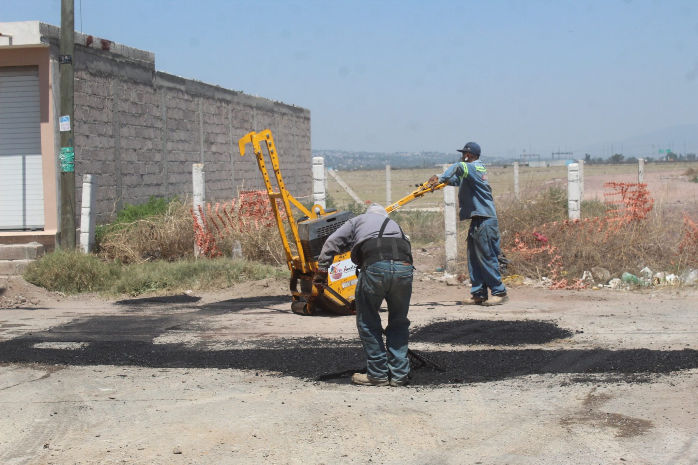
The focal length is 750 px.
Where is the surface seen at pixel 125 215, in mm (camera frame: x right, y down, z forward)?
(-4442, -346, 14883)

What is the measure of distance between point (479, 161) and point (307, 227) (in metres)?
2.69

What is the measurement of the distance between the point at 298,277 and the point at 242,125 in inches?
521

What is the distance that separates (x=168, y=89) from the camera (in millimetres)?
17656

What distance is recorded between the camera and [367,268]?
6199 mm

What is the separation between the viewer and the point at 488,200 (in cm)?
988

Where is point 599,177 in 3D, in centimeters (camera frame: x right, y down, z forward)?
(1608, -350, 4800)

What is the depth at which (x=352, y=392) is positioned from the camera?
6.05 m

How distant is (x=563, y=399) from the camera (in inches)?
223

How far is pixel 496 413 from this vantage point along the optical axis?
539cm

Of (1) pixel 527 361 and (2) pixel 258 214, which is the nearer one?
(1) pixel 527 361

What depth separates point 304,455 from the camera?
4.61m

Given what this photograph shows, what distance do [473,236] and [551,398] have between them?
4.37 meters

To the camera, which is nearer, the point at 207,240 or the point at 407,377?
the point at 407,377

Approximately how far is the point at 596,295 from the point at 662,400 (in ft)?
17.0

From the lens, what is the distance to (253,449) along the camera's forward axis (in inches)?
185

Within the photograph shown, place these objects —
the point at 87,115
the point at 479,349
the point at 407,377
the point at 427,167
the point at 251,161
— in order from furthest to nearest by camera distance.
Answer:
the point at 427,167, the point at 251,161, the point at 87,115, the point at 479,349, the point at 407,377

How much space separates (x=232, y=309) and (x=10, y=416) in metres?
4.87

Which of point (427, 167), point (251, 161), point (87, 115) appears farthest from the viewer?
point (427, 167)

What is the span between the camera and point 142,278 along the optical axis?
11.9 metres

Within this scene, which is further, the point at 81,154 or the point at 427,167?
the point at 427,167

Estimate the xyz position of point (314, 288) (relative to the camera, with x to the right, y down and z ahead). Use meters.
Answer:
(-0.43, 0.69, 9.26)

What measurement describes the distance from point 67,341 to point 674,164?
73.7m
